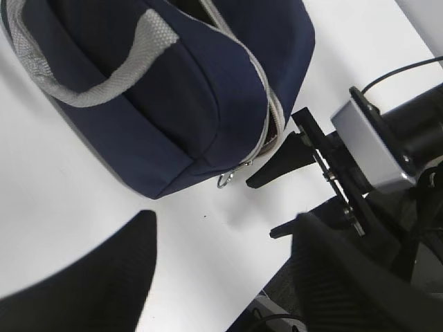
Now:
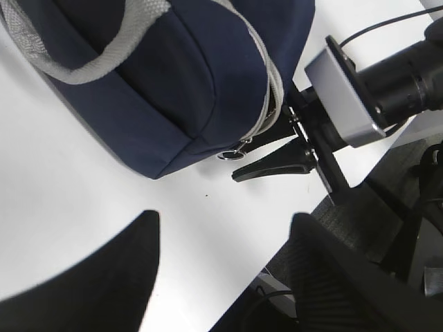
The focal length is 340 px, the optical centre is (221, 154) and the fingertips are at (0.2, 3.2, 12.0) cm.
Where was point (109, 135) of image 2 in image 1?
[110, 154]
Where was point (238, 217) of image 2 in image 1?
[236, 239]
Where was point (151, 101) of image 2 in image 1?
[154, 125]
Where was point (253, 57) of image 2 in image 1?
[254, 83]
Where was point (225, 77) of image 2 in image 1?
[229, 103]
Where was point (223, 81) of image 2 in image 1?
[227, 106]
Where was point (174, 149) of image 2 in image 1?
[175, 170]
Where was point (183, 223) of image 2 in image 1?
[180, 243]
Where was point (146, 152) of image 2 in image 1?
[147, 173]
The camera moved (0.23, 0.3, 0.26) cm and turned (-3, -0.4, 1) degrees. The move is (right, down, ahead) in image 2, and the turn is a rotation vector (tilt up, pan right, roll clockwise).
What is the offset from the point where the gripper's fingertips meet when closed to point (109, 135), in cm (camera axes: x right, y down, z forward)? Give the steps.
Match in image 1: (110, 154)
Lens distortion: small
Corrected for the turn = (110, 154) rotated by (3, 0.4, -1) degrees = (112, 138)
Parallax in x = 112 - 109 = 3 px, too small to triangulate
Estimated depth ≈ 29.6 cm
Right of the camera = (x - centre x) · depth / focal length = (109 - 221) · 29.6 / 340 = -9.8 cm
Down from the camera = (y - centre y) · depth / focal length = (135 - 154) · 29.6 / 340 = -1.7 cm
Offset = (right, down, depth) - fingertips = (-9.8, -1.7, 29.6) - (0.2, 3.2, 12.0) = (-10.0, -4.9, 17.6) cm
Would the fingertips close on that exact spot? no
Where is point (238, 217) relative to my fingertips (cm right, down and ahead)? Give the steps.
Match in image 1: (236, 239)
Lens distortion: small
Corrected for the turn = (236, 239) rotated by (3, 0.4, -1) degrees = (240, 220)
Parallax in y = 220 - 217 = 3 px, too small to triangulate
Estimated depth ≈ 36.0 cm
Right of the camera = (x - centre x) · depth / focal length = (238 - 221) · 36.0 / 340 = 1.8 cm
Down from the camera = (y - centre y) · depth / focal length = (217 - 154) · 36.0 / 340 = 6.7 cm
Offset = (right, down, depth) - fingertips = (1.8, 6.7, 36.0) - (0.2, 3.2, 12.0) = (1.6, 3.5, 24.0) cm
Would the fingertips close on that exact spot? no
